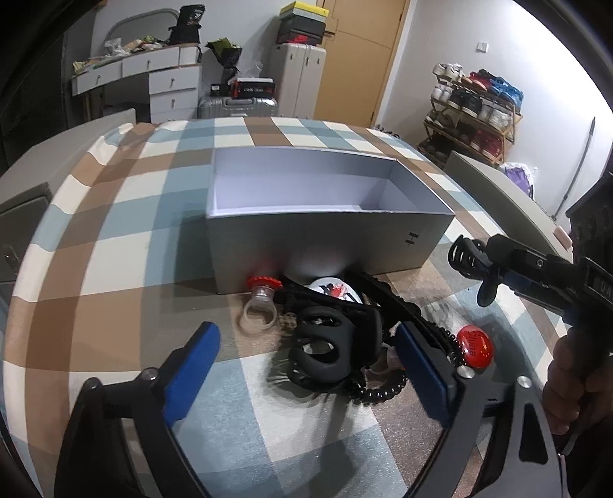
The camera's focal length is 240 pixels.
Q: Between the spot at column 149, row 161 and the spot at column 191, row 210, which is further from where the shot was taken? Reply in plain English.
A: It's the spot at column 149, row 161.
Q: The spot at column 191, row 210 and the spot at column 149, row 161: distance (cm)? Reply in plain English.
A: About 16 centimetres.
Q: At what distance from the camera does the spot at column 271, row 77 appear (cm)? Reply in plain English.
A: 136 centimetres, roughly.
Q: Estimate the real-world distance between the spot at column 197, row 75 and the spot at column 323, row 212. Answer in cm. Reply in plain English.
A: Around 163 centimetres, point to point.
